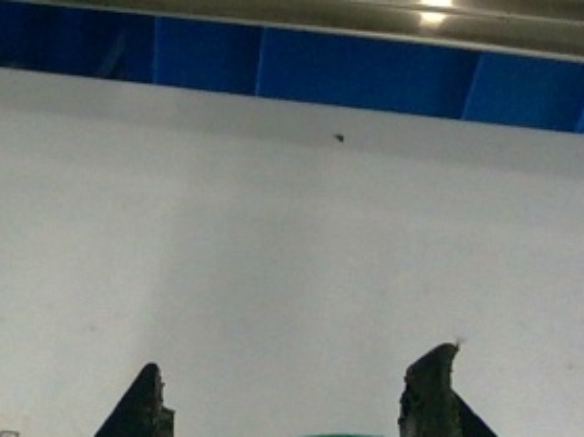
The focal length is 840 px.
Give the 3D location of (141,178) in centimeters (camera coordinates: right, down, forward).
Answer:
(-8.0, -2.1, 43.5)

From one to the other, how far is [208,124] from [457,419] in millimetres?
396

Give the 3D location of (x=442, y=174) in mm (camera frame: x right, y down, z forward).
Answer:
(78, -23, 447)

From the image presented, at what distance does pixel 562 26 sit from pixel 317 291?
0.16 meters

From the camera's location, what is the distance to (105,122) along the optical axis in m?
0.46

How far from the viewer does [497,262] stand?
411 millimetres

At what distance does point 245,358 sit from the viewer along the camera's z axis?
36.9 centimetres

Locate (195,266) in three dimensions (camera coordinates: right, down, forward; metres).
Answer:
(-0.047, 0.023, 0.399)

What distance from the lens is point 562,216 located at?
0.43 metres

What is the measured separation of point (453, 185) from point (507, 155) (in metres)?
0.04

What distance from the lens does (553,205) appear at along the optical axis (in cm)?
43.7

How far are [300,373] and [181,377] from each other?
0.170 feet

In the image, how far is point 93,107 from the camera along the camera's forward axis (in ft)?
1.54

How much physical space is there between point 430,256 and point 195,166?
13.0 centimetres

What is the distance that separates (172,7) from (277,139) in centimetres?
9.6

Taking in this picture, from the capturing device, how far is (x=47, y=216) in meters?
0.42

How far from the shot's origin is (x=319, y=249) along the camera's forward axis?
410 mm

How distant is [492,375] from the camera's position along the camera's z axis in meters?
0.37
